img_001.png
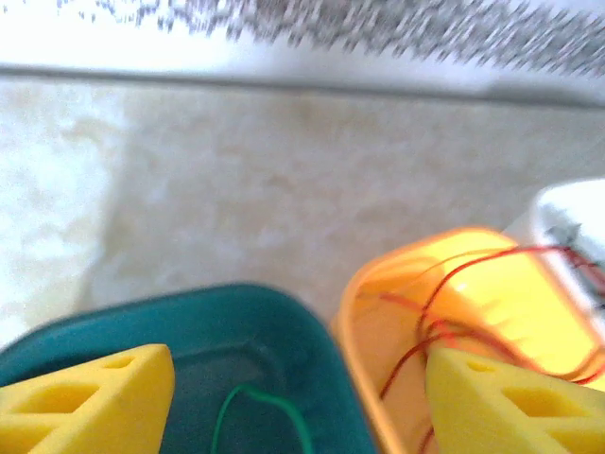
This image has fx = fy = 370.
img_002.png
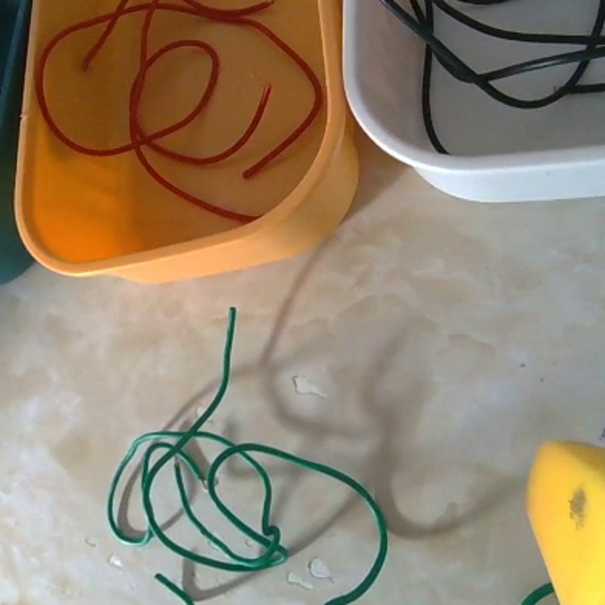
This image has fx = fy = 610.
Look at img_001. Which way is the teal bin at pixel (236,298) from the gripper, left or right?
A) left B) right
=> A
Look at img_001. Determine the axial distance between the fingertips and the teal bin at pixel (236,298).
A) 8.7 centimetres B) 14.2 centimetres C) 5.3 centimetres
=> A
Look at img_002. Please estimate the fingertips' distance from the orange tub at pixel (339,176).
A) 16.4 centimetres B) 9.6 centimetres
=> A
